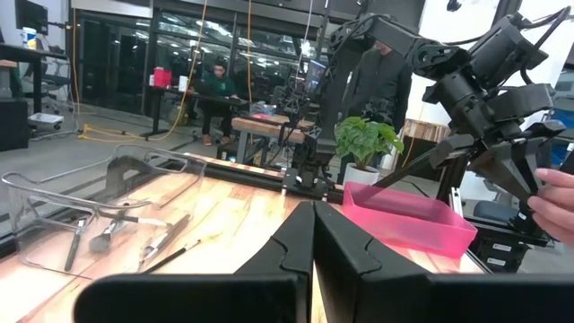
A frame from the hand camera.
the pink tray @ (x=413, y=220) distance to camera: 0.60 meters
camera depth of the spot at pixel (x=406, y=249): 0.61 meters
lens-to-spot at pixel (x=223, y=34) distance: 4.34 meters
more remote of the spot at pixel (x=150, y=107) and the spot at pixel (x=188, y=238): the spot at pixel (x=150, y=107)
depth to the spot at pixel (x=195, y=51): 4.39 meters
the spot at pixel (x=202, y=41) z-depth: 4.38 meters
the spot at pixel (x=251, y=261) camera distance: 0.06 meters
